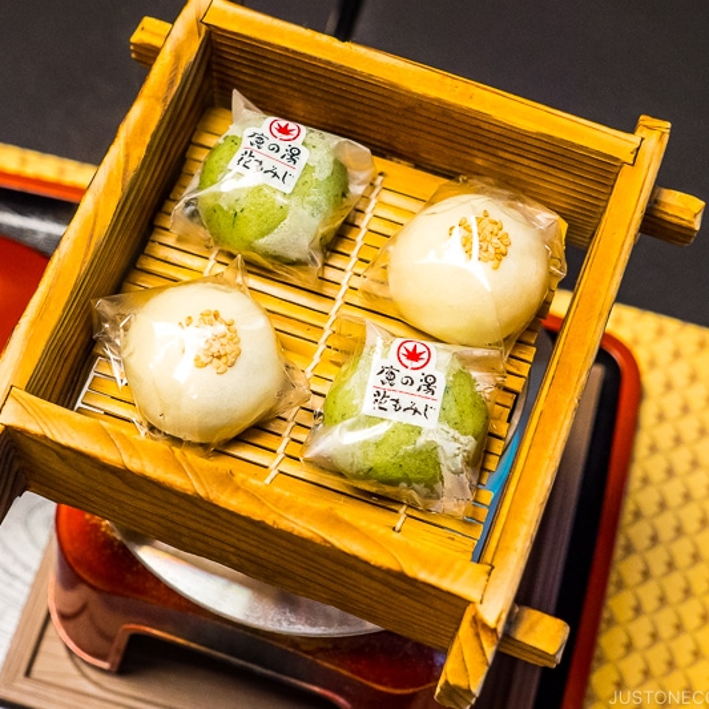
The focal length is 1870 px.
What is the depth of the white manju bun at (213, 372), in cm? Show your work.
Opposite edges: (122, 360), (285, 360)
Real size ~ 4.8 cm
Size in pixels = 285 - 122 = 163 px
Distance from the camera = focal length * real size / size in pixels = 1870 * 4.8 / 163 = 55.1 cm
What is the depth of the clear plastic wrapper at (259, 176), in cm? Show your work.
Opposite edges: (201, 161), (343, 223)
Real size ~ 4.7 cm
Size in pixels = sqrt((343 - 201)**2 + (223 - 161)**2) = 155 px
Distance from the camera = focal length * real size / size in pixels = 1870 * 4.7 / 155 = 56.7 cm
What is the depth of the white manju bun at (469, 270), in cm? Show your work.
Opposite edges: (386, 269), (552, 269)
Real size ~ 5.0 cm
Size in pixels = 552 - 386 = 166 px
Distance from the camera = focal length * real size / size in pixels = 1870 * 5.0 / 166 = 56.3 cm
